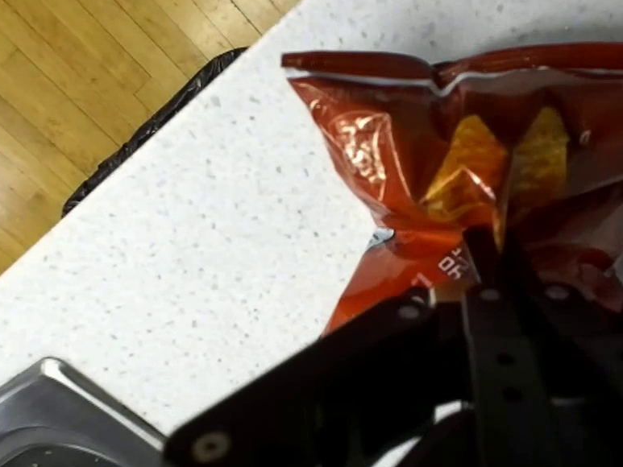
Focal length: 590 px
What depth does the camera see the spot at pixel <264, 42> at? [inches]
7.8 inches.
How far does the spot at pixel <302, 167> lie from the point of view of this shot? [inches]
8.6 inches.
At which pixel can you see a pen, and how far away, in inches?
This photo doesn't show any pen.
